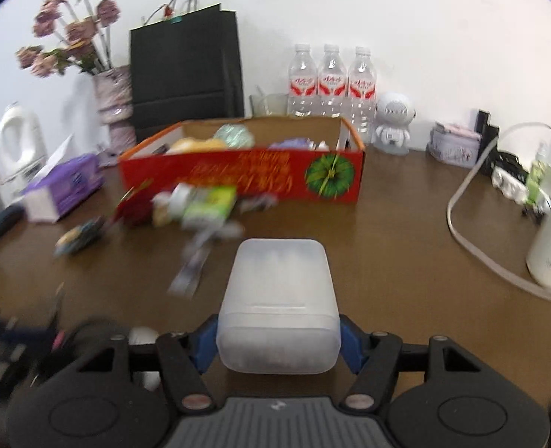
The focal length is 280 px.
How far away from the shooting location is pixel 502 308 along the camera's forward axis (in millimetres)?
178

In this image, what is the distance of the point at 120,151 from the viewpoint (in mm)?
644

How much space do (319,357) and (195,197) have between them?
0.25m

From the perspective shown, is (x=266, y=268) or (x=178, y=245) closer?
(x=266, y=268)

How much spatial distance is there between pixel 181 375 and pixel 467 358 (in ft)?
0.28

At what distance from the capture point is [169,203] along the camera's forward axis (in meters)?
0.30

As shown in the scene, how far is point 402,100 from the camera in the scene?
488 mm

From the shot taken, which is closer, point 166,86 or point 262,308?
point 262,308

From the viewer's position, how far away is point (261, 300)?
0.392 feet

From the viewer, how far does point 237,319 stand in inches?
4.32

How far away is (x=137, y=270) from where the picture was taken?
0.798 feet

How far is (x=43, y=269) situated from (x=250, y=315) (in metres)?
0.31

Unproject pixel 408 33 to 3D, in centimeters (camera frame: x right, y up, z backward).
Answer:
(28.5, 43.3, -45.3)

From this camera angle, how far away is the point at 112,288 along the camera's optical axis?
0.729 feet

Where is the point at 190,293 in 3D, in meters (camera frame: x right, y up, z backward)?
(-0.071, -0.056, -0.215)

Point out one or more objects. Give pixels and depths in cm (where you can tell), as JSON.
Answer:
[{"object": "brown table", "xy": [408, 247], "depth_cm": 26.0}, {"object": "white cable", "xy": [478, 253]}, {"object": "black paper bag", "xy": [184, 66], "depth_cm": 50.2}, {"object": "purple tissue box", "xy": [64, 185], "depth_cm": 35.4}]

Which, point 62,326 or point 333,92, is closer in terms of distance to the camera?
point 62,326

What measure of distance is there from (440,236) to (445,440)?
29.0 centimetres
